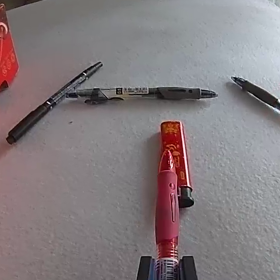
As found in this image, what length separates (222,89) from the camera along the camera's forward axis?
0.28 meters

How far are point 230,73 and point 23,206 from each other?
9.76 inches

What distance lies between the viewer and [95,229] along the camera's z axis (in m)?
0.17

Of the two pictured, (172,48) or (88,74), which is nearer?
(88,74)

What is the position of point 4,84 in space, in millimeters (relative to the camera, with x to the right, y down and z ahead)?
(-152, -68, 288)

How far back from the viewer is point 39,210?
178mm

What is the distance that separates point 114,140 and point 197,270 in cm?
12.0

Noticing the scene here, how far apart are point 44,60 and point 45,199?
0.714 feet

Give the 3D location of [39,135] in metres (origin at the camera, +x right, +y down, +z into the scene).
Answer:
(-0.087, -0.006, 0.232)

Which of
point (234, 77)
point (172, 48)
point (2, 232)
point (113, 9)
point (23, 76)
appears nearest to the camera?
point (2, 232)

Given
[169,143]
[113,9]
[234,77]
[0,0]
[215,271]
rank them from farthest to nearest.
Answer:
1. [0,0]
2. [113,9]
3. [234,77]
4. [169,143]
5. [215,271]

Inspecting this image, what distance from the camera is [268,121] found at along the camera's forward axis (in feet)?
0.79

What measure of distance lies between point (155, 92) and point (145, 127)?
0.04m

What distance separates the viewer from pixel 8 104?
27.0 cm

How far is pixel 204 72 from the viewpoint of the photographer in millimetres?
298

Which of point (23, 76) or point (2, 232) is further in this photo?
point (23, 76)

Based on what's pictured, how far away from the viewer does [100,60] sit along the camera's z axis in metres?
0.32

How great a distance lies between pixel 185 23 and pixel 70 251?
37.1 centimetres

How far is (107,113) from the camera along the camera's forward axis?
248 millimetres

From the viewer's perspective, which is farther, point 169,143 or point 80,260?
point 169,143

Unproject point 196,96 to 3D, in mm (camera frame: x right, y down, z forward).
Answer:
(52, -42, 255)

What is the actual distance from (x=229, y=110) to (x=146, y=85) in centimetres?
8.6

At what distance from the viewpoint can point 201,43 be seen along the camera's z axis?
1.160ft
